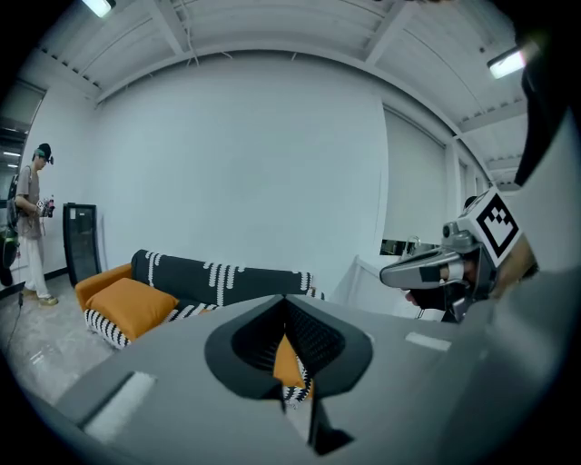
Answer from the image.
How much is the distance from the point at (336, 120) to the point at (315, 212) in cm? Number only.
82.4
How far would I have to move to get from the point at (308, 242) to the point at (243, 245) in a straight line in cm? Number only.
47.3
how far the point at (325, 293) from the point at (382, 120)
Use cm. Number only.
174.0
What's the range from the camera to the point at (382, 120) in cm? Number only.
97.9
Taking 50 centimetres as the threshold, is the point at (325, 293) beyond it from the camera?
yep
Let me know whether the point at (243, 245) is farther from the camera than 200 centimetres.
nope
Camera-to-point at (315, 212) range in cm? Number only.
99.6
